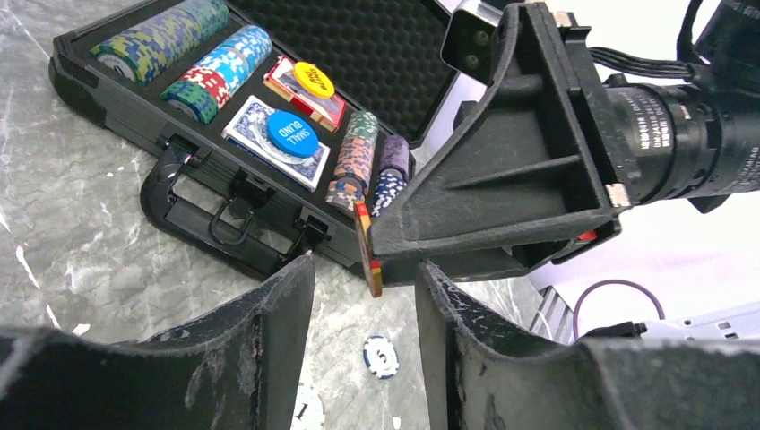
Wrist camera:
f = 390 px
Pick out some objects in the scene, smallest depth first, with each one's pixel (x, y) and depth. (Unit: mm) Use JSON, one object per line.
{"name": "green poker chip", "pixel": [189, 97], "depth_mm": 298}
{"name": "white playing card deck", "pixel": [246, 130], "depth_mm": 329}
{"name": "blue poker chip", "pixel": [289, 133], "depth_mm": 339}
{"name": "white poker chip", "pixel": [380, 356], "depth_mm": 359}
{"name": "yellow blind button", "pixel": [306, 74], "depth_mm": 414}

